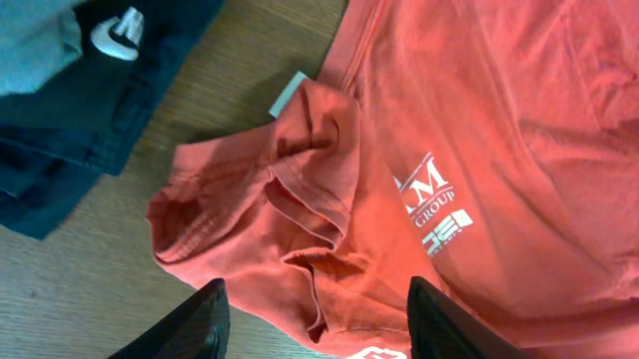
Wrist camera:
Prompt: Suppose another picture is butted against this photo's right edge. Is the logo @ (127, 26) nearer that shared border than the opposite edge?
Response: No.

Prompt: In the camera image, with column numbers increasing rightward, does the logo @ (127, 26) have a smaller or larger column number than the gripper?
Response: Smaller.

